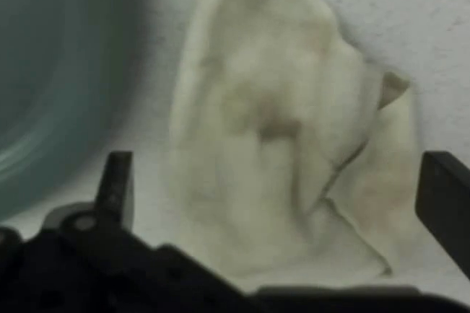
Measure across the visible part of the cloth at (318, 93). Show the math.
True size ≈ 13.4 cm
Opposite edges: (172, 97), (414, 91)
Apparent size = √((414 - 172)² + (97 - 91)²) = 242 px
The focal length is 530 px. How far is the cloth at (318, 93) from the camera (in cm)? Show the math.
Distance from the camera = focal length · true size / apparent size = 530 · 13.4 / 242 = 29.3 cm
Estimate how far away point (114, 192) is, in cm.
12.9
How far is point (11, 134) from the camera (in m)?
0.302
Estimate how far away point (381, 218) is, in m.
0.313
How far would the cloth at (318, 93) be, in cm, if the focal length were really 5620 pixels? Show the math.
Distance from the camera = focal length · true size / apparent size = 5620 · 13.4 / 242 = 311.2 cm
